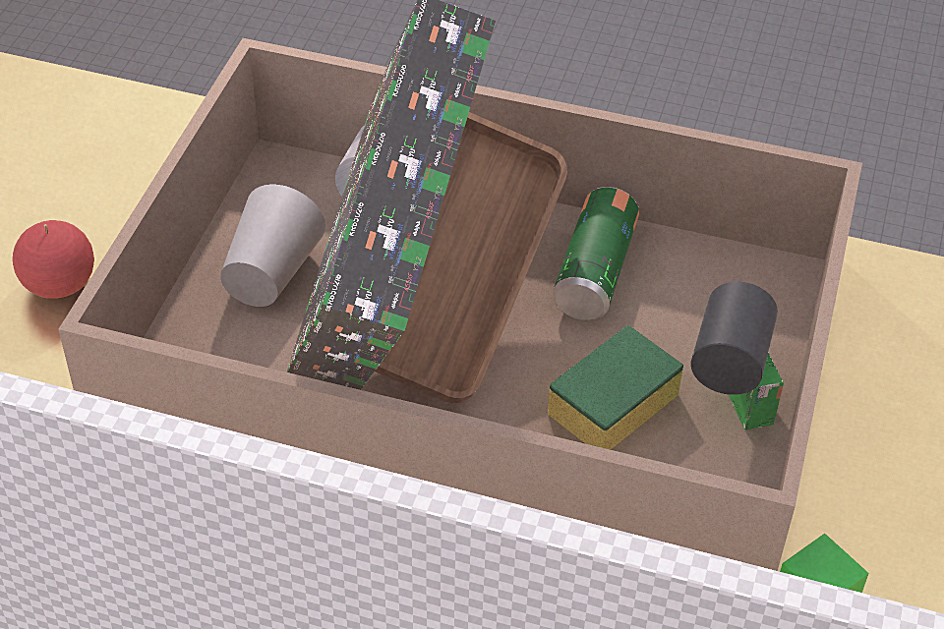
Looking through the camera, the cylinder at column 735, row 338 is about 1.33 metres away.
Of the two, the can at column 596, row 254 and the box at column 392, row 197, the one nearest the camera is the box.
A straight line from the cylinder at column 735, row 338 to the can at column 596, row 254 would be 0.20 metres long.
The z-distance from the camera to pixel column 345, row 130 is 1.62 metres.
